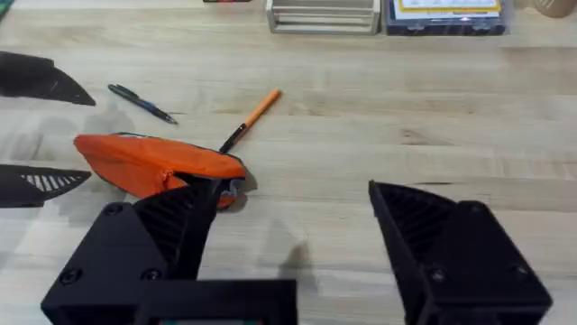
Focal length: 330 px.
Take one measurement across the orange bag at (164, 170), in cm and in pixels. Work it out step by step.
True size ~ 20.9 cm
Opposite edges: (85, 157), (238, 182)
Size in the image = sqrt((238 - 85)**2 + (182 - 157)**2) = 155 px
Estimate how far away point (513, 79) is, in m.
0.52
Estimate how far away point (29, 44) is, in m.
0.61
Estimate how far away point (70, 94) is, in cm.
40.2
